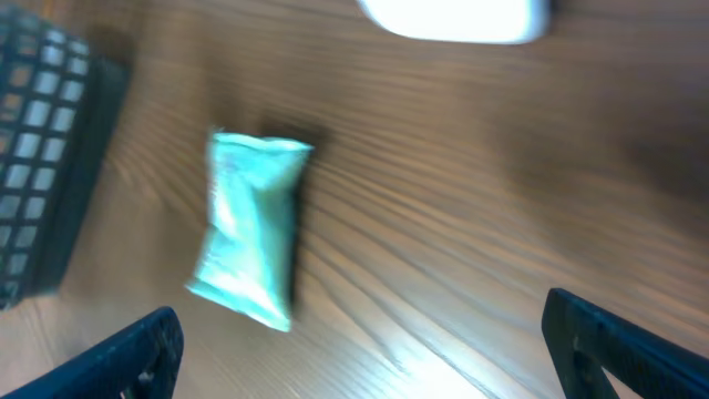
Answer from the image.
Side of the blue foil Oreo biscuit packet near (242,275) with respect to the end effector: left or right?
left
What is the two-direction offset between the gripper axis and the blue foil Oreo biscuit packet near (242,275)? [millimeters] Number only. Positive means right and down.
-72, 72
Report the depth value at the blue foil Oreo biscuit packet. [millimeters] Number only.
235
